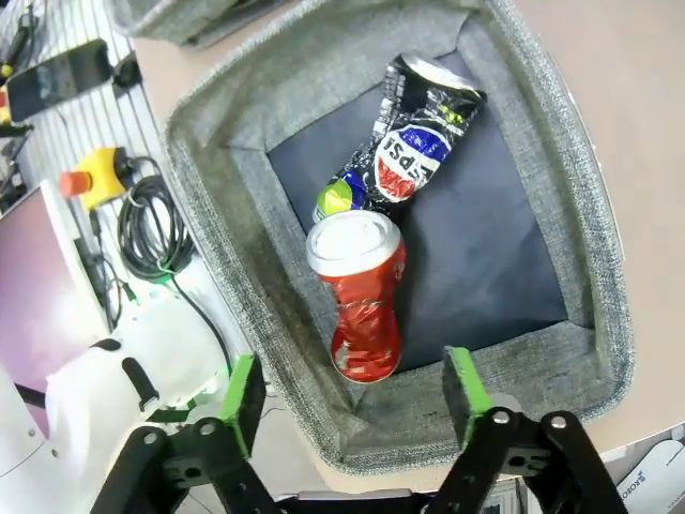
Operator: What is the distance between the camera and the spot at pixel x=113, y=338? Report lengths in cm. Round it.
Robot: About 41 cm.
Operator: What is the distance between the camera and the spot at pixel x=361, y=472? Report lengths in cm. Round it.
Robot: About 25 cm.
Operator: What is the distance between the camera and the spot at pixel x=373, y=26? Report lengths in cm. Round it.
Robot: About 22 cm.
